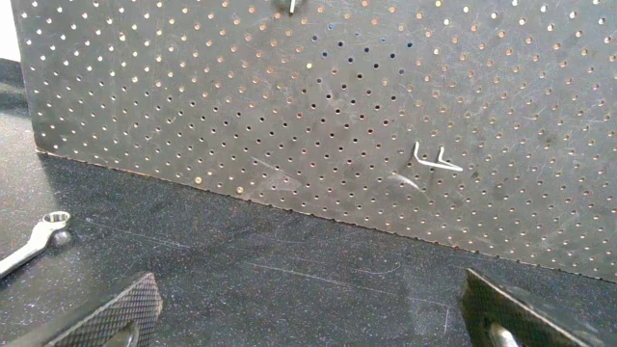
Please state whether the wrench at (54, 222) is down or up from the hook at (442, 164) in the image frame.
down
gripper moves left: farther from the perforated pegboard at (264, 105)?
nope
For the perforated pegboard at (264, 105) to reach the location of the hook at (442, 164), what distances along the camera's left/right, up/down and forward/back are needed? Give it in meters. Count right and up and forward as positive.
[+0.193, -0.063, +0.004]
For the perforated pegboard at (264, 105), the stationary target, which direction must the wrench at (54, 222) be moved horizontally in the image?
right
